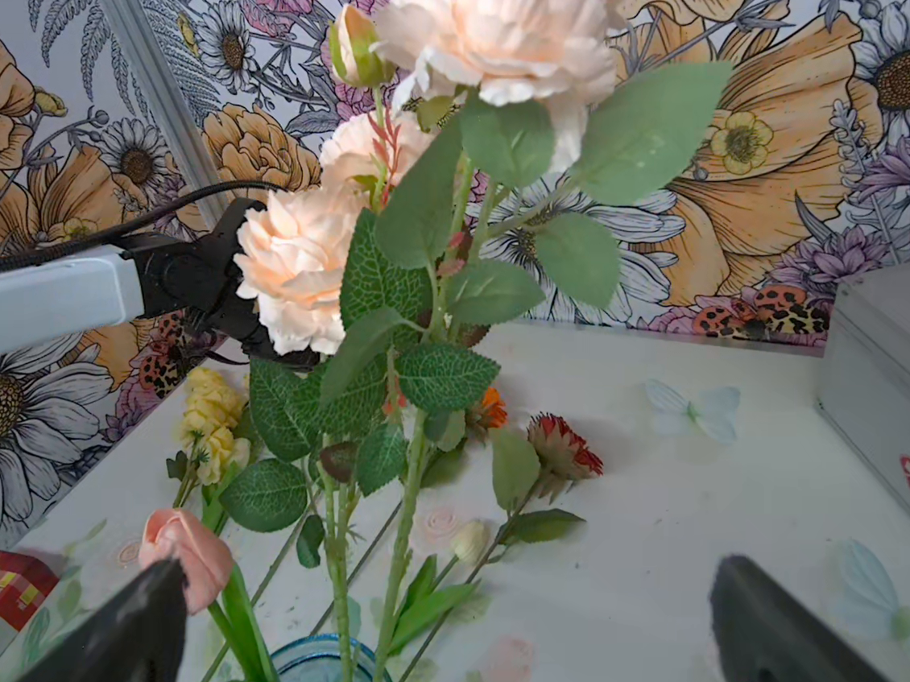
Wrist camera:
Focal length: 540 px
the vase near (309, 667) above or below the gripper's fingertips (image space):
below
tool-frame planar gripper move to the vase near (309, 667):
75 millimeters to the left, 216 millimeters down
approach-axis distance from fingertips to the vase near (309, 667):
107 millimeters
